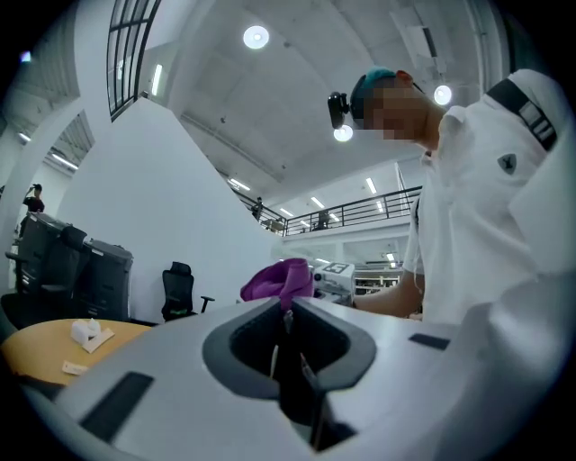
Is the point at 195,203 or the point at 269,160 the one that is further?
the point at 269,160

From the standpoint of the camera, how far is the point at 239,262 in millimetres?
2602

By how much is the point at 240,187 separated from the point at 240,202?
499.9cm

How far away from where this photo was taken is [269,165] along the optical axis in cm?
587.4

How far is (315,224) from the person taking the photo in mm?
5077

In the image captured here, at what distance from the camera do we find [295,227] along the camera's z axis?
6014mm

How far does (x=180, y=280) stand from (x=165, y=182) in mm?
1534

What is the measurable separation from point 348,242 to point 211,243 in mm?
3467

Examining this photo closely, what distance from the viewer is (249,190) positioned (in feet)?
24.764

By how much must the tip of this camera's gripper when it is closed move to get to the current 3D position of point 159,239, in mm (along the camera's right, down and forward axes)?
(-1849, 106, 1456)

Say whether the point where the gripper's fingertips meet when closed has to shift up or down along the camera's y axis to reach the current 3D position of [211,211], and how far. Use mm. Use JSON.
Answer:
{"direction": "up", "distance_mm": 377}

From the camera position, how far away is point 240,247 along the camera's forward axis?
8.709ft

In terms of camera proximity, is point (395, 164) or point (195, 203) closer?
point (195, 203)

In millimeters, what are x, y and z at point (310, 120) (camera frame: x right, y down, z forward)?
(843, -3625, 3767)

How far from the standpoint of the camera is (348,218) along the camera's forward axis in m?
4.364

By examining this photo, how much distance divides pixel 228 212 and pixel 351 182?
4.940 m

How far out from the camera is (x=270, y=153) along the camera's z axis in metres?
5.283

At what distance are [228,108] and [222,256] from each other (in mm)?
4905

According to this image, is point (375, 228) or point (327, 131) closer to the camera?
point (375, 228)

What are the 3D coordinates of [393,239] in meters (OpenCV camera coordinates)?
(2.910, 0.269, 3.090)

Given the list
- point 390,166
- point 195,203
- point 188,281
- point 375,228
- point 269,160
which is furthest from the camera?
point 269,160

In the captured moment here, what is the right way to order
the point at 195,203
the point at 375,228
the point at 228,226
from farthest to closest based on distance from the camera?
1. the point at 375,228
2. the point at 228,226
3. the point at 195,203

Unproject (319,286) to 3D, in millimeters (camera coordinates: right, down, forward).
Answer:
(71, 123, 273)

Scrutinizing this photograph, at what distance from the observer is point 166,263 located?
1601 millimetres

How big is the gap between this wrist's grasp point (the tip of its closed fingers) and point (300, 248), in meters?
5.123

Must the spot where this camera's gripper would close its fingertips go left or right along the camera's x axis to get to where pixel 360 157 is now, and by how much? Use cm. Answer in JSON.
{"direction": "right", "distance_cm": 251.2}

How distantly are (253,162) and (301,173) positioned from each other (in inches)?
88.99
